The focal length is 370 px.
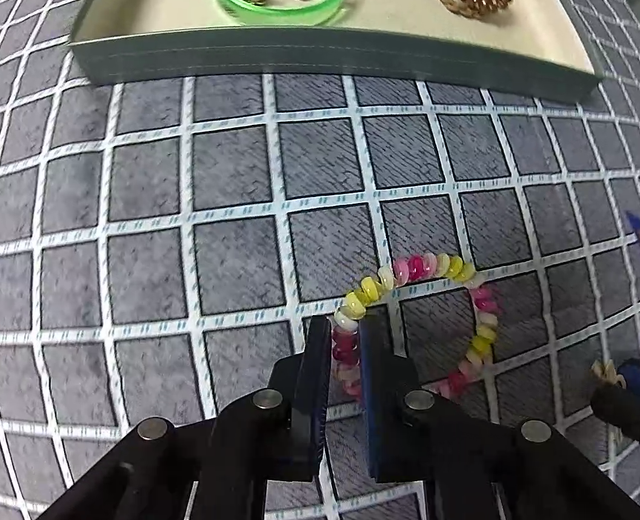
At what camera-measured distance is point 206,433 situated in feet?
0.243

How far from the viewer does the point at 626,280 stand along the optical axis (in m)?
0.166

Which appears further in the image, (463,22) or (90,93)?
(463,22)

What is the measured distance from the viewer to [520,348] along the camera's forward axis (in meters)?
0.151

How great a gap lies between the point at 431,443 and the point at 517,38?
245mm

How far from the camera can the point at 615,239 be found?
170 mm

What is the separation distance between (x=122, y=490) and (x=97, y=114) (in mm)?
166

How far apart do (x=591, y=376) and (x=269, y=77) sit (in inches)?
8.92

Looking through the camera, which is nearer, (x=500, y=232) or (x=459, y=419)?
(x=459, y=419)

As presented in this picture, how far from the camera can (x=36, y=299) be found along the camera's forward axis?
132 millimetres

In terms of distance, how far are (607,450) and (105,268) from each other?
27.2 centimetres

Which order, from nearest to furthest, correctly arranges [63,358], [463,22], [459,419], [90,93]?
[459,419] → [63,358] → [90,93] → [463,22]

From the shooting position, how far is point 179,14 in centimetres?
16.4

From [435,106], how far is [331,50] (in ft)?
0.200

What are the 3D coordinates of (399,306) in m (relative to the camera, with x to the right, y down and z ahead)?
(0.032, 0.019, 0.149)

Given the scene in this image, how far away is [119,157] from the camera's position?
14.8 cm

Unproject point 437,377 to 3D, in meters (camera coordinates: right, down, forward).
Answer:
(0.048, 0.049, 0.145)

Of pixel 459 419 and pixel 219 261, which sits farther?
pixel 219 261

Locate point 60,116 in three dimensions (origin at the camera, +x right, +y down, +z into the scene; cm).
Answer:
(-13.6, -7.0, 14.9)

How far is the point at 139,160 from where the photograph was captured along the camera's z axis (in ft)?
0.490

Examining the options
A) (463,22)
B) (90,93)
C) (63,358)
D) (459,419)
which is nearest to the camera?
(459,419)

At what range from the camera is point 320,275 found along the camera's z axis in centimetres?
14.8

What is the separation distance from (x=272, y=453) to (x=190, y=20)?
0.662ft
